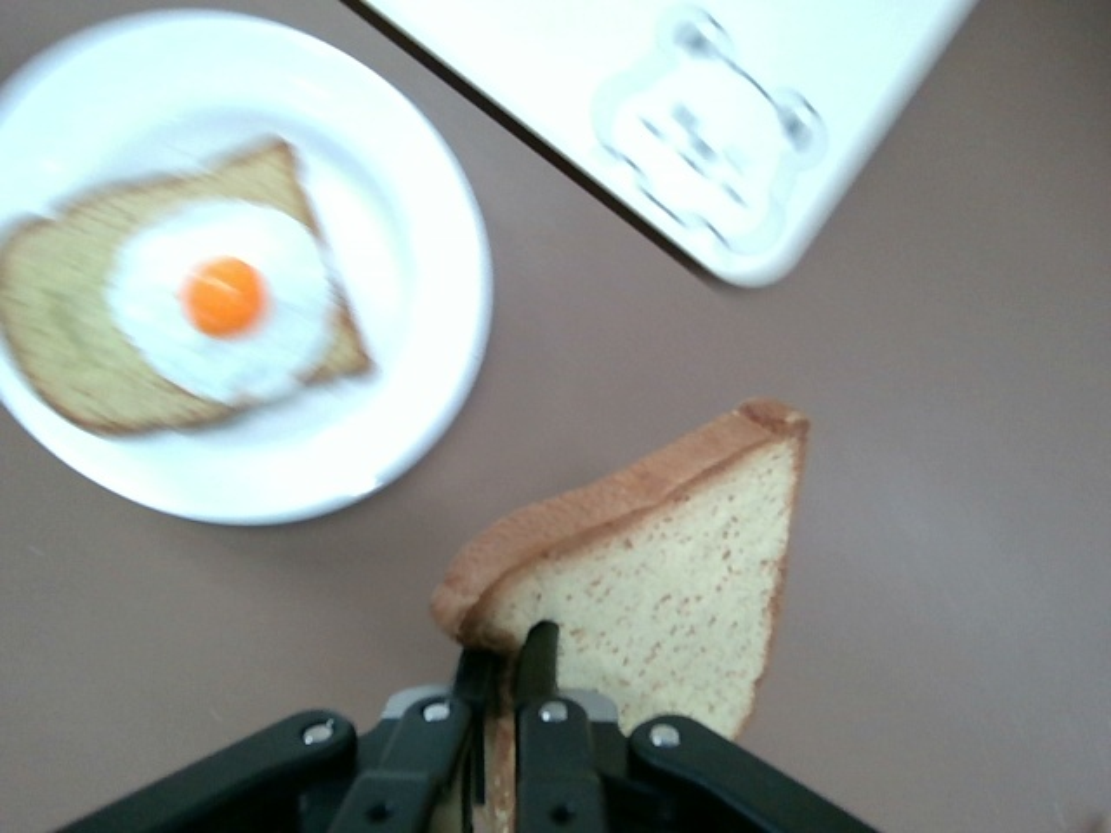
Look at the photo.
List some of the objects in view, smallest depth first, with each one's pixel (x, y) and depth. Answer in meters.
1. fried egg: [233, 302]; 0.286 m
2. white plate: [400, 217]; 0.326 m

